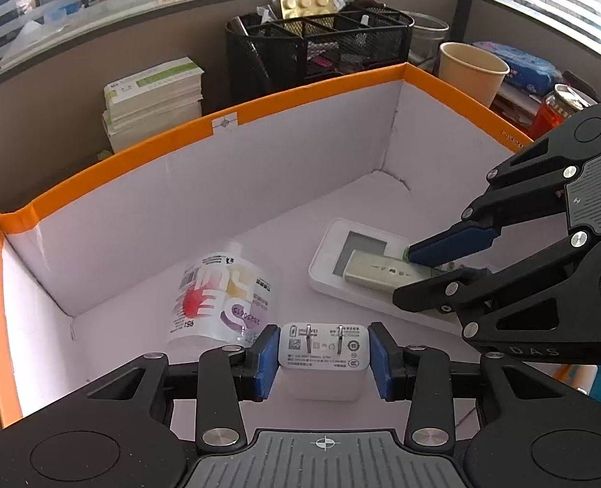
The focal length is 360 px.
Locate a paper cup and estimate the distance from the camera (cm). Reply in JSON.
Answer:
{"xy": [469, 71], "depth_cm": 28.1}

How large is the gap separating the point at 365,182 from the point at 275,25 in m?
0.17

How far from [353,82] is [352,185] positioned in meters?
0.10

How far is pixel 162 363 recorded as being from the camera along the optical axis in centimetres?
8.8

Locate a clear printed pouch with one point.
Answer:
[225,298]

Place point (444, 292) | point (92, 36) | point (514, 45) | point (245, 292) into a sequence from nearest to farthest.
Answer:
point (444, 292) < point (245, 292) < point (92, 36) < point (514, 45)

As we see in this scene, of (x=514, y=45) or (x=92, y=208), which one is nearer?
(x=92, y=208)

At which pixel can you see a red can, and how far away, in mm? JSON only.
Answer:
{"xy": [558, 106], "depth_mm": 214}

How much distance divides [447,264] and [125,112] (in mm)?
288

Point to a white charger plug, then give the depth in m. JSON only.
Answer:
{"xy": [323, 346], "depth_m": 0.135}

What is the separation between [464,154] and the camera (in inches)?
8.79

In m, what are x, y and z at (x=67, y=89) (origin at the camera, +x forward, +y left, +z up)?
(0.266, 0.227, 0.146)

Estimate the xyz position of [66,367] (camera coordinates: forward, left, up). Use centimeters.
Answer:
(16.1, 13.2, -6.8)

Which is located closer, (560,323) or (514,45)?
(560,323)

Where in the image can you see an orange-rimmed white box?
[133, 145]

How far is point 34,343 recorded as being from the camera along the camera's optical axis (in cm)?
13.3

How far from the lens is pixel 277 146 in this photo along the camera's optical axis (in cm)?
21.7

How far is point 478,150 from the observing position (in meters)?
0.21

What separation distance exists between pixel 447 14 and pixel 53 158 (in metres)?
0.59

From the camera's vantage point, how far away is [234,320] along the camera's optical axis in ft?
0.54

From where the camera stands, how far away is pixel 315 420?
0.580ft

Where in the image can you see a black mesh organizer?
(317, 44)

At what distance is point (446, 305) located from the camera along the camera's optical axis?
156 mm
